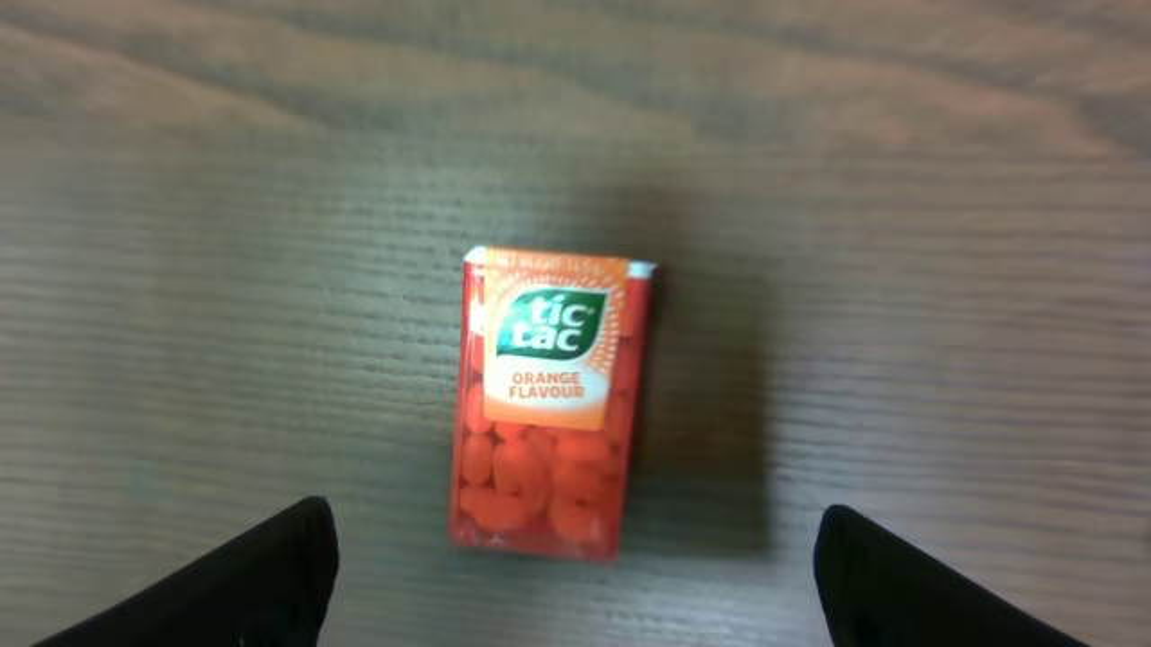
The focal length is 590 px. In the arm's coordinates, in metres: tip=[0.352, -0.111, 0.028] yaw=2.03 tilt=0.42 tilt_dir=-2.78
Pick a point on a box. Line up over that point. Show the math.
Box: at (553, 335)
Going straight down, the gripper lands at: (566, 489)
Gap right in the picture ≈ -0.003 m
Gap up in the picture ≈ 0.032 m
Picture right, in the arm's axes = (cos(yaw), sin(yaw)) = (cos(2.03), sin(2.03)) = (-0.443, 0.896)
Picture up, in the arm's axes = (-sin(yaw), cos(yaw)) = (-0.896, -0.443)
Move = gap right · picture right + gap up · picture up = -0.003 · (-0.443, 0.896) + 0.032 · (-0.896, -0.443) = (-0.027, -0.017) m
Target = tip + move = (0.352, -0.111) + (-0.027, -0.017) = (0.325, -0.128) m
Distance to move = √((-0.027)² + (-0.017)²) = 0.032 m
Lined up already (within 0.02 m)? 0.032 ≥ 0.02, so no
